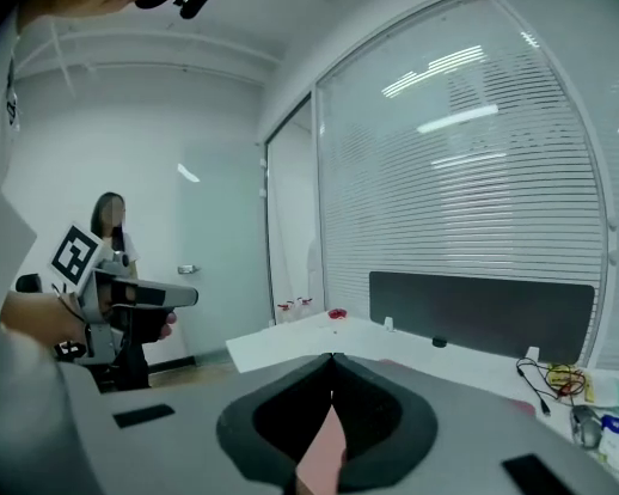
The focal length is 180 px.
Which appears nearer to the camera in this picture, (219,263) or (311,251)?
(219,263)

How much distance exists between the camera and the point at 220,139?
1685mm

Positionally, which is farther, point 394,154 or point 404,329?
point 394,154

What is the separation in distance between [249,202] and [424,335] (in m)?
1.79

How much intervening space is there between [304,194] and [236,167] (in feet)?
2.72

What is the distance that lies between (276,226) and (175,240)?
993 mm

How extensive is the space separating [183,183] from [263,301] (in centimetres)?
139.5

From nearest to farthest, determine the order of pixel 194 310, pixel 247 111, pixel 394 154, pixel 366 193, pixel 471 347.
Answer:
pixel 471 347
pixel 394 154
pixel 366 193
pixel 194 310
pixel 247 111

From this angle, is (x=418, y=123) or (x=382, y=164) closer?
(x=418, y=123)

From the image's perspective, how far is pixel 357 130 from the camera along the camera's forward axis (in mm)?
840

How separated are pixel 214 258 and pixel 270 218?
67.6 centimetres

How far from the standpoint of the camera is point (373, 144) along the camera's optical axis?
767mm

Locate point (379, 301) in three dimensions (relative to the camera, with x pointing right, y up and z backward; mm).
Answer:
(296, -231, -707)

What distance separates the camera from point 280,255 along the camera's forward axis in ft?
6.77

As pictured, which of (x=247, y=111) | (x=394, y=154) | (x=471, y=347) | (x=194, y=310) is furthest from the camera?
(x=247, y=111)

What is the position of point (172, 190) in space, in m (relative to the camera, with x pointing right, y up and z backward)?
(-1.284, 0.544, -1.501)

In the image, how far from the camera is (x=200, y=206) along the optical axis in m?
1.60

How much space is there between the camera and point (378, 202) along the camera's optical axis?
76.1 cm

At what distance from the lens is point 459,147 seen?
0.46 m

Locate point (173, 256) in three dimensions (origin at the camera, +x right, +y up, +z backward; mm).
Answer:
(-1252, -59, -1500)

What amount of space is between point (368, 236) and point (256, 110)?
214.6 cm

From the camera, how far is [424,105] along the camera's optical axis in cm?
54.5

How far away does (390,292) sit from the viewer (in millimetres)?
664
